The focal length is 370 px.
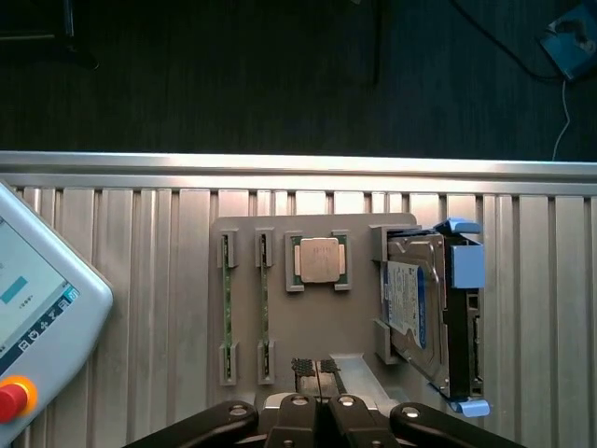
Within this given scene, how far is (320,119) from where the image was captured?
4.077 ft

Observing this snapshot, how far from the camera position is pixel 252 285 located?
370mm

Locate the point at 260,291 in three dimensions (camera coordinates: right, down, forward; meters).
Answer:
(-0.037, 0.064, 0.370)

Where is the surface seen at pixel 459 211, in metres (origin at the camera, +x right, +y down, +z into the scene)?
(0.172, -0.018, 0.389)

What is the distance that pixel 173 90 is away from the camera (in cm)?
122.4

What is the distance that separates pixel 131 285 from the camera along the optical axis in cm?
37.4

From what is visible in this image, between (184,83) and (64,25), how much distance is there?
36.1 centimetres

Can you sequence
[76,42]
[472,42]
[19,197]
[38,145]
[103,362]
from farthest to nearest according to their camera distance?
1. [472,42]
2. [38,145]
3. [76,42]
4. [103,362]
5. [19,197]

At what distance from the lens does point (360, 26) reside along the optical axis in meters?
1.28

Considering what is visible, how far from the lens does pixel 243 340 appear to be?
36.7cm

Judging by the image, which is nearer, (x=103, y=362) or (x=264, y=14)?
(x=103, y=362)

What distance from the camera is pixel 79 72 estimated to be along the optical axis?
47.71 inches

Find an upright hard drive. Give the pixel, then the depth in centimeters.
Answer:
[420,317], 26.5 centimeters

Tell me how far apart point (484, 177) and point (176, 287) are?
0.34 meters

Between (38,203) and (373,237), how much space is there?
13.51 inches

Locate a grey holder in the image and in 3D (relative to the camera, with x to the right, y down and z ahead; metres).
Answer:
(280, 233), at (-0.018, 0.006, 0.373)

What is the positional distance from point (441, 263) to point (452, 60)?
4.300ft

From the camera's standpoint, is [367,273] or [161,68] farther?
[161,68]

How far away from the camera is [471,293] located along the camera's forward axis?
0.745 feet

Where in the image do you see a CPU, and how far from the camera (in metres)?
(317, 259), 0.359 metres
